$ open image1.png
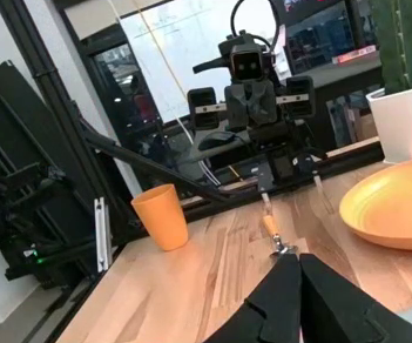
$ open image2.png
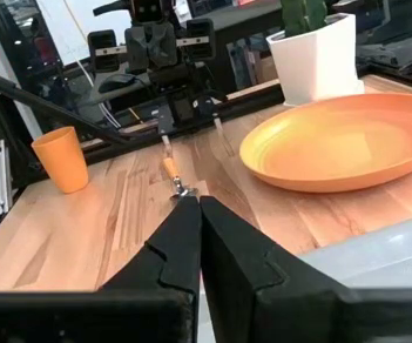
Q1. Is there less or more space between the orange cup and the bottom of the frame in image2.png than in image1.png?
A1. more

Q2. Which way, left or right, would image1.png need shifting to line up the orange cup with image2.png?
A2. left

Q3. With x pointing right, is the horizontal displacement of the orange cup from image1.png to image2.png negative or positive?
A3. negative

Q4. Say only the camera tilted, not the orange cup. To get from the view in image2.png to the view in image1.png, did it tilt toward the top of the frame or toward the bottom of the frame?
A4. toward the top of the frame

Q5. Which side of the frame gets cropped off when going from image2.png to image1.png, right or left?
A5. right

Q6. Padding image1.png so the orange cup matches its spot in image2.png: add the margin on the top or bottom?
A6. bottom

